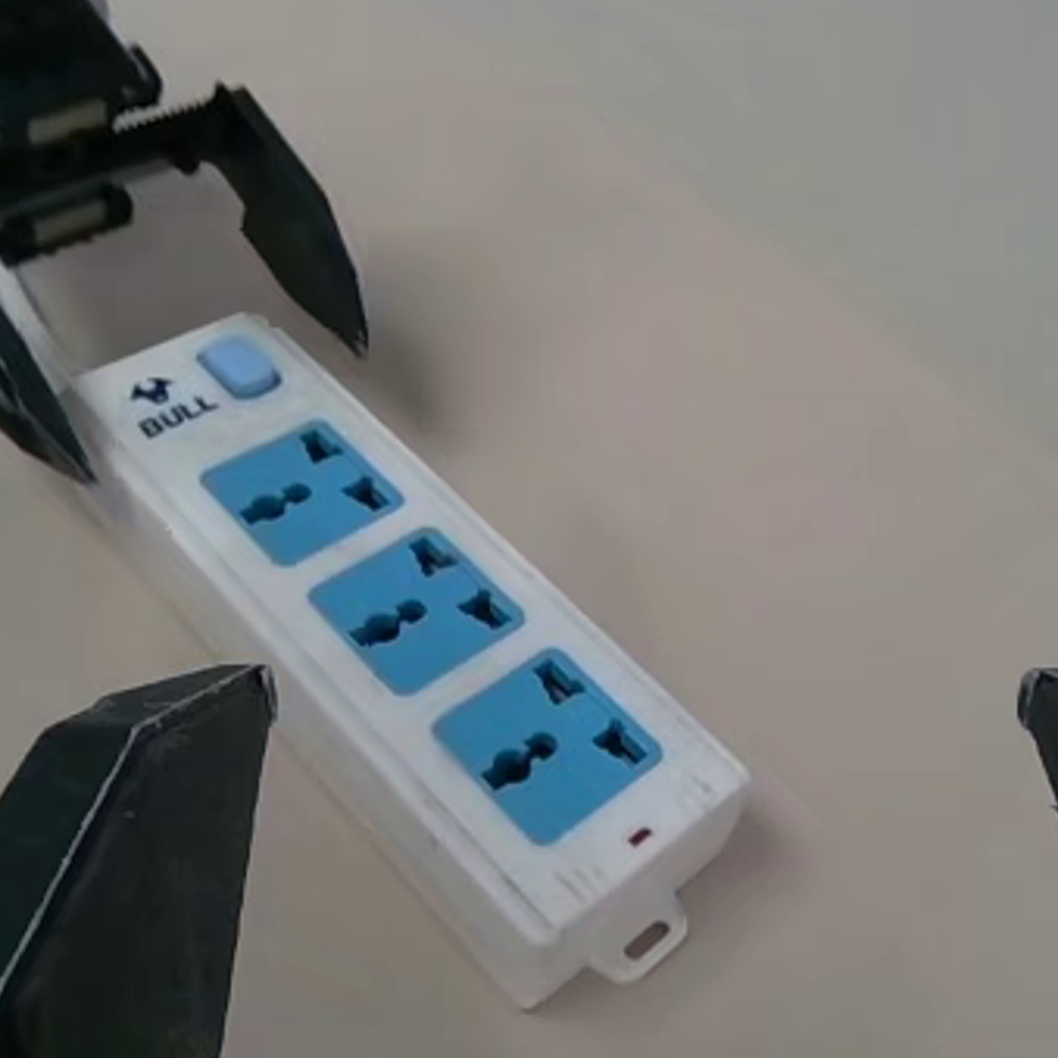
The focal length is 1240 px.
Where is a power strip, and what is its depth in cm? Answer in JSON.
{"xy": [529, 778], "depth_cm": 23.5}
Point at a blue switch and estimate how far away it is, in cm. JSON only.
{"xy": [238, 366], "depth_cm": 29.8}
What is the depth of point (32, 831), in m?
0.07
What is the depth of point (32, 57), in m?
0.28
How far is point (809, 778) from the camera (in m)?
0.28
